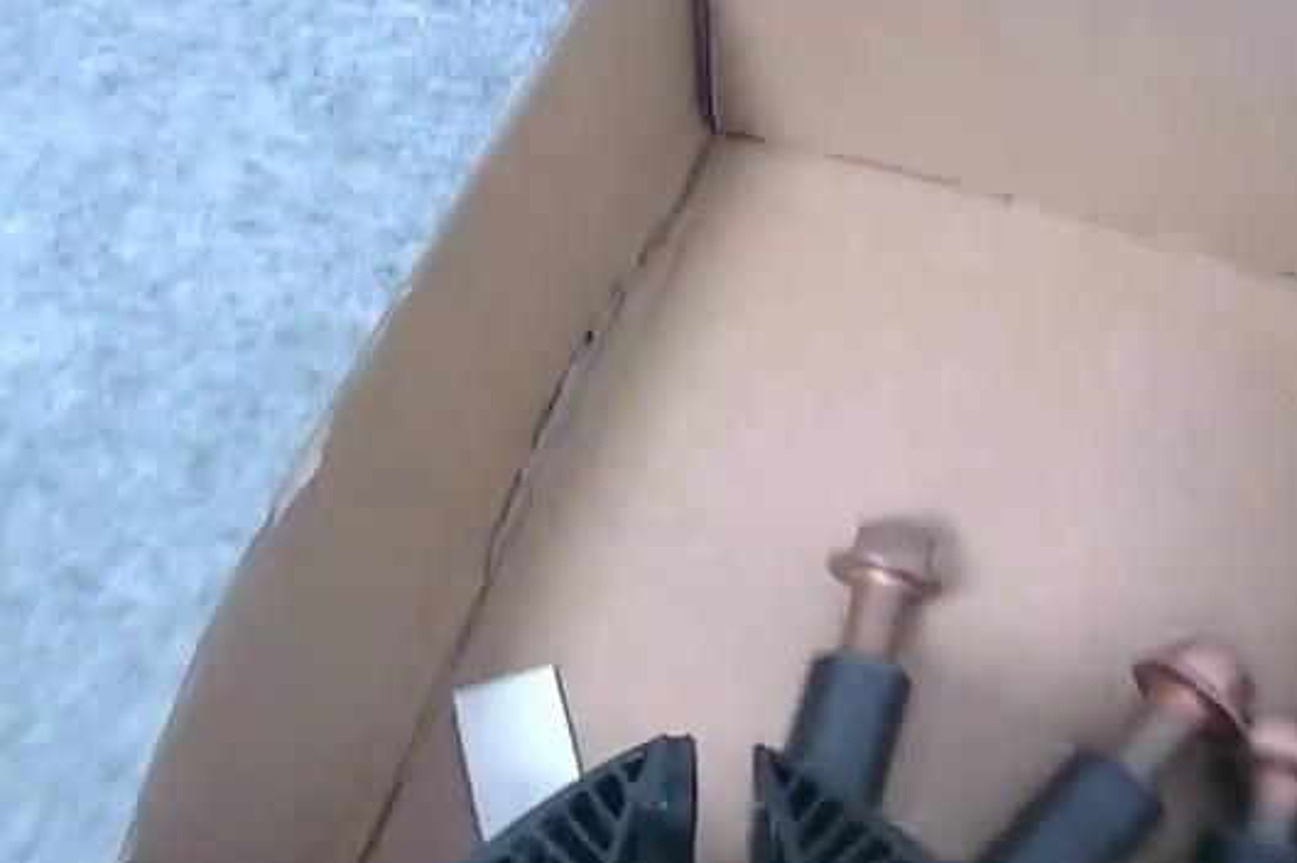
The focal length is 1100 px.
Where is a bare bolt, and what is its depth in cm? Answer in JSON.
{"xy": [1197, 690], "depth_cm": 17.8}
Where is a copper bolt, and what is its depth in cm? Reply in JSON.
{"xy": [888, 567], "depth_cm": 18.5}
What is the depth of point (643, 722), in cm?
19.2
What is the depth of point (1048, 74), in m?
0.20
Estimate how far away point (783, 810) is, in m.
0.12
